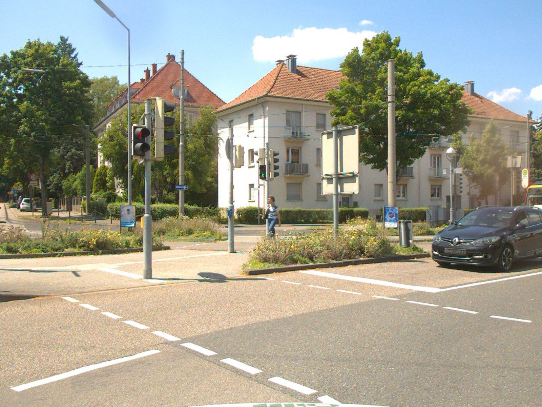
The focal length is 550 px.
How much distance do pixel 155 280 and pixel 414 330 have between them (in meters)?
5.43

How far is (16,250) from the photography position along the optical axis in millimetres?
13783

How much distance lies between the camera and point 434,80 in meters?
37.8

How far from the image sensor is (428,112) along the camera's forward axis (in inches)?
1338

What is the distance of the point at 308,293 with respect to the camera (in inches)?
357

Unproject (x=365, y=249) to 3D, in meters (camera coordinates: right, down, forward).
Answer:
(2.51, 1.16, 14.58)

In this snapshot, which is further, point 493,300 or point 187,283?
point 187,283

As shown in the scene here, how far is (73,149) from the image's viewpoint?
70.3 meters

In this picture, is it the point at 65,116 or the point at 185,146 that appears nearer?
the point at 185,146

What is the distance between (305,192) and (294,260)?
34285 millimetres

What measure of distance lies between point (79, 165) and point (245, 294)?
66.1 metres

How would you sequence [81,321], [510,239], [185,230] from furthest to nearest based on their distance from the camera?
[185,230] > [510,239] > [81,321]

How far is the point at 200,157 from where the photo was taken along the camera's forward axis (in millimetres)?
39653

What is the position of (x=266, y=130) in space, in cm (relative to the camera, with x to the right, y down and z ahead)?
(-36, -574, 4523)

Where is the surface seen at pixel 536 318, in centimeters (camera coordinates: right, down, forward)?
(354, 146, 732)

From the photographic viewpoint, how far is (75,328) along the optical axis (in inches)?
253

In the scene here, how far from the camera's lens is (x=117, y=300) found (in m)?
8.27

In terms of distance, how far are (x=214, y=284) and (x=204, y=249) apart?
6.87m

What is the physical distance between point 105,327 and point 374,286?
5.30m

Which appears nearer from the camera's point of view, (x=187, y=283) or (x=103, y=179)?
(x=187, y=283)

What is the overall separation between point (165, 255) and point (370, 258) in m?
5.44

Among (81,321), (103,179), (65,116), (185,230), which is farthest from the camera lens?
(103,179)

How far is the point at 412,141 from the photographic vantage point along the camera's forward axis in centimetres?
3769
